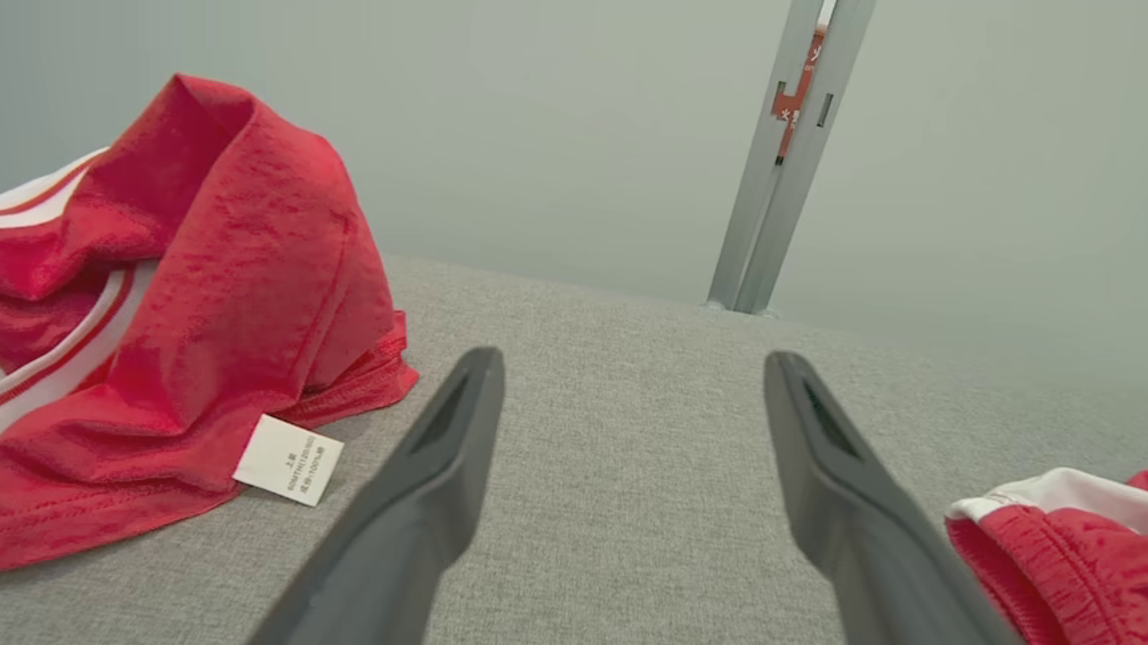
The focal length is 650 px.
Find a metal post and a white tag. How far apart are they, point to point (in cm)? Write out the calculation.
Metal post: at (808, 93), depth ≈ 67.2 cm
White tag: at (290, 462), depth ≈ 24.2 cm
Gap across the image ≈ 44.6 cm
Depth gap = 67.2 - 24.2 = 43.0 cm
Distance = sqrt(gap across the image^2 + depth gap^2) = sqrt(44.6^2 + 43.0^2) = 62.0 cm
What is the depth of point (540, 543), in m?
0.25
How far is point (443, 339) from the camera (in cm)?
35.8
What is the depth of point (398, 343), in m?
0.31
